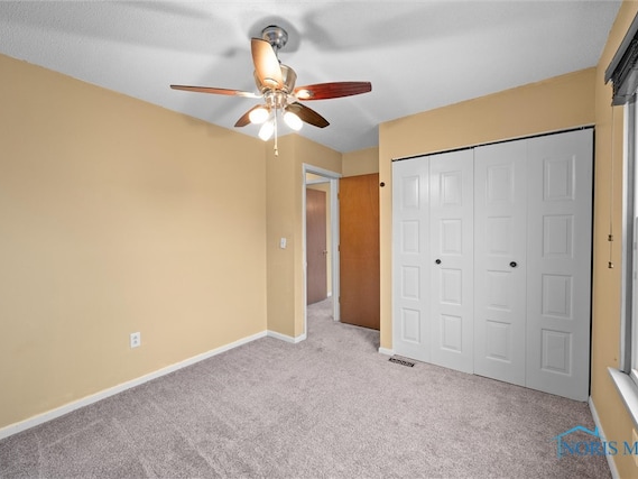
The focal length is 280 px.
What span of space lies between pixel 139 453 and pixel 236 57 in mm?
2464

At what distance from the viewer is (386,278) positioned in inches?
115

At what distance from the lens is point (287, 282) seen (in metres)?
3.31

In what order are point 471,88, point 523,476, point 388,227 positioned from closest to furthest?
point 523,476 < point 471,88 < point 388,227

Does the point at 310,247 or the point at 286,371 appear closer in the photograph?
the point at 286,371

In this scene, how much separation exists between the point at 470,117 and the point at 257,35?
184 cm

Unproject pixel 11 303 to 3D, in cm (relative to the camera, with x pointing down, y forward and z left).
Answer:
(40, 177, 195)

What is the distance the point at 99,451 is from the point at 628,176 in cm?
320

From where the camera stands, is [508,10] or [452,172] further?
[452,172]

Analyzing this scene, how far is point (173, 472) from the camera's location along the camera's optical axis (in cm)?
148

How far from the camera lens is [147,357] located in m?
2.42

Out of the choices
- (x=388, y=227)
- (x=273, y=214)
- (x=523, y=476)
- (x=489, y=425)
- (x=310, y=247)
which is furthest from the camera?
(x=310, y=247)

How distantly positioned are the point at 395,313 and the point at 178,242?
2225 mm

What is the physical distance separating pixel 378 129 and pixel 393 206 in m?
0.90

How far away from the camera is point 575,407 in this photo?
1967 mm

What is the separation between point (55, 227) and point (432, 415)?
2.89 meters

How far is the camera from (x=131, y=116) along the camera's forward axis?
2302 mm

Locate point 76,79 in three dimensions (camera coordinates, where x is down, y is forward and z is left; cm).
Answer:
(-116, 202, 175)

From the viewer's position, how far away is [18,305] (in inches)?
70.7

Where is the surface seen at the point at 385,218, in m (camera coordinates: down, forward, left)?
(-0.22, 2.90, -0.68)

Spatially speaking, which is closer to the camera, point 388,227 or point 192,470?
point 192,470

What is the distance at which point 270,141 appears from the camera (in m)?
3.38

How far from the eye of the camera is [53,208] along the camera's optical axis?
1.93 m
